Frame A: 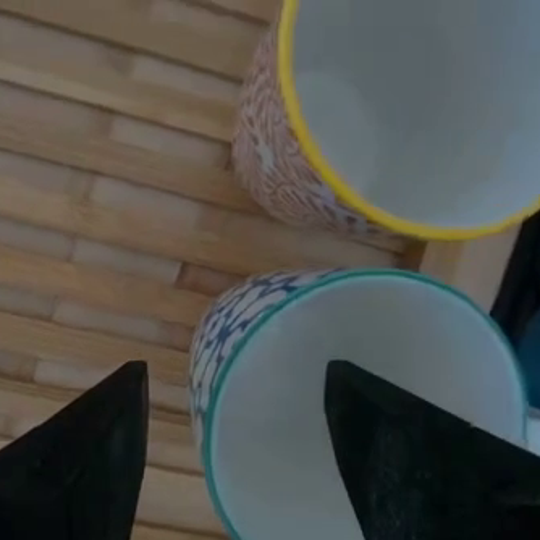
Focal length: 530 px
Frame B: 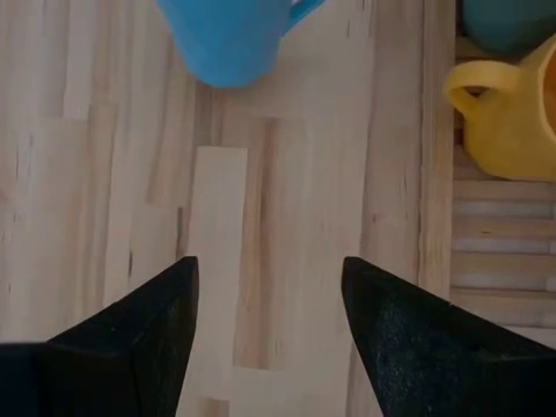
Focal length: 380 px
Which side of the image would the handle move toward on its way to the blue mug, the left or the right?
Left.
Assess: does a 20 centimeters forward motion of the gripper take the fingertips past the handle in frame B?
Yes.
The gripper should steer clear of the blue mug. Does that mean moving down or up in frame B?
Down.
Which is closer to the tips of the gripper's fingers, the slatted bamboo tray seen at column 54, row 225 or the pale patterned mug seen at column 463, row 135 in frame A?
The pale patterned mug.
